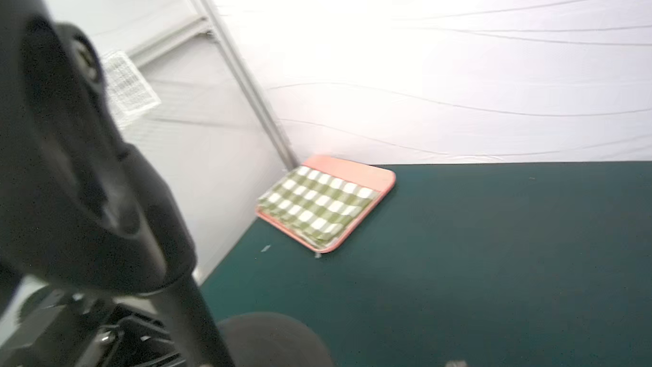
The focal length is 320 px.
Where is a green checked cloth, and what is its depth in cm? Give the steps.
Pixel: (313, 203)
Opposite edges: (294, 232), (333, 176)
Size in the image = √((333 - 294)² + (232 - 176)²) = 68 px
True size ≈ 15.3 cm
Distance from the camera = focal length · true size / size in the image = 320 · 15.3 / 68 = 72.0 cm
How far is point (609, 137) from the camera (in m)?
0.450
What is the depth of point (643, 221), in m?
0.382
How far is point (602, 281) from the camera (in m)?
0.356
